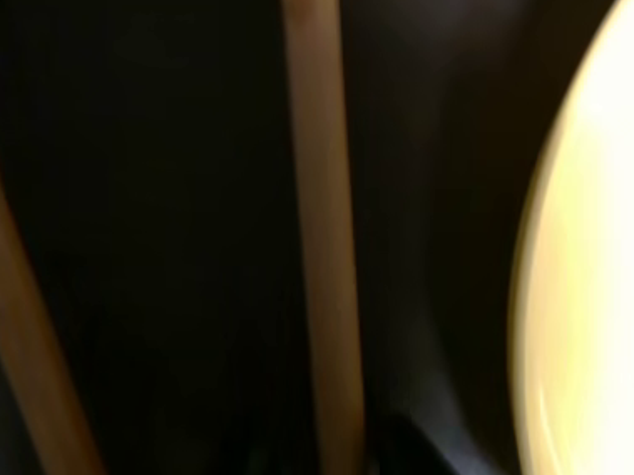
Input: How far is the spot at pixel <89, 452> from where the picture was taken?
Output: 82 millimetres
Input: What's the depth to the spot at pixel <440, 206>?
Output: 97 millimetres
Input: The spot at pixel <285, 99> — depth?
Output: 92 millimetres
